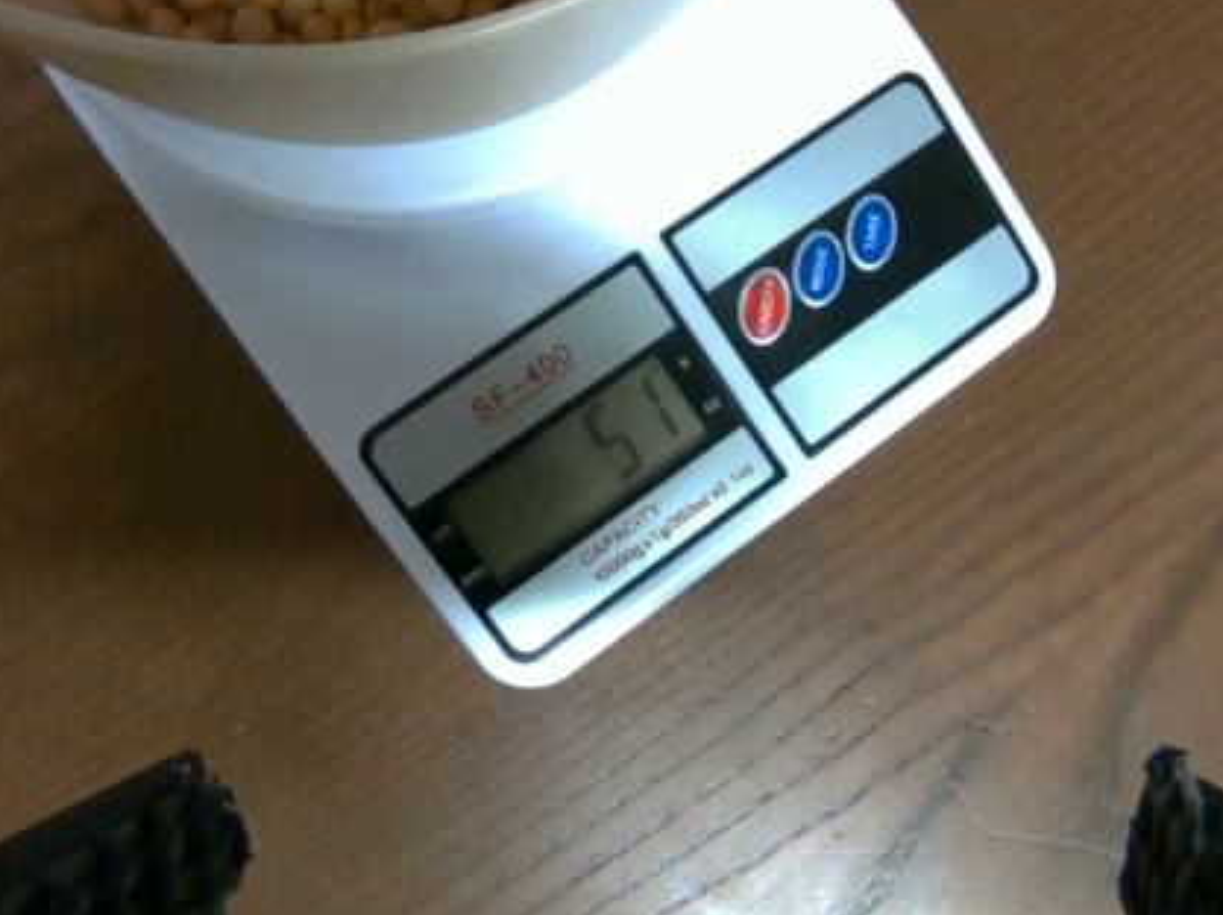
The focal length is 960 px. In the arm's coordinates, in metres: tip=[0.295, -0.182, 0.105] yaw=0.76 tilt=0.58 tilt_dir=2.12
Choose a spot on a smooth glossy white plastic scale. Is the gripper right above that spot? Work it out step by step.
Smooth glossy white plastic scale: pixel (596, 285)
Spot straight below the gripper: (612, 705)
Offset right in the picture ~ -0.006 m
Offset up in the picture ~ 0.085 m
Picture right, in the arm's axes = (cos(yaw), sin(yaw)) = (cos(0.76), sin(0.76)) = (0.725, 0.689)
Picture up, in the arm's axes = (-sin(yaw), cos(yaw)) = (-0.689, 0.725)
Move = offset right * picture right + offset up * picture up = -0.006 * (0.725, 0.689) + 0.085 * (-0.689, 0.725) = (-0.063, 0.057) m
Target = tip + move = (0.295, -0.182) + (-0.063, 0.057) = (0.232, -0.125) m
Distance to move = sqrt((-0.063)**2 + 0.057**2) = 0.085 m
Lined up (within 0.02 m)? 0.085 >= 0.02, so no
